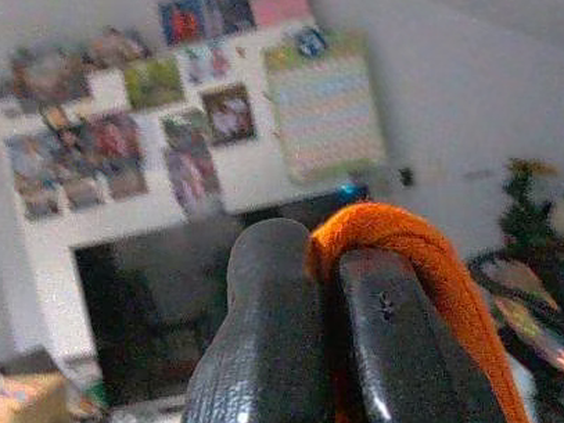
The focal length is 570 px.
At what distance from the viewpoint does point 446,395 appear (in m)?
0.061

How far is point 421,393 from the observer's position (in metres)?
0.061

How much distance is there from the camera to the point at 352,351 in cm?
7.0

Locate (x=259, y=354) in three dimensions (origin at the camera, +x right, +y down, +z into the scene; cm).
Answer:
(-0.2, 1.6, 6.3)

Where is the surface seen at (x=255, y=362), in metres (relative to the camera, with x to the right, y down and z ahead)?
(-0.003, 0.017, 0.062)

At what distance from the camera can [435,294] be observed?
9.4cm

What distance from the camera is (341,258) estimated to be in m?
0.088

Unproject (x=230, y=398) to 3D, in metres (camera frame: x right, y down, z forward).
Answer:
(-0.005, 0.020, 0.059)

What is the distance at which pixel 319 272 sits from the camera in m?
0.087

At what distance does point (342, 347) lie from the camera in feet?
0.243

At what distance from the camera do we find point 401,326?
6.9cm

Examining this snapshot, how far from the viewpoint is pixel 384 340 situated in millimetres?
68
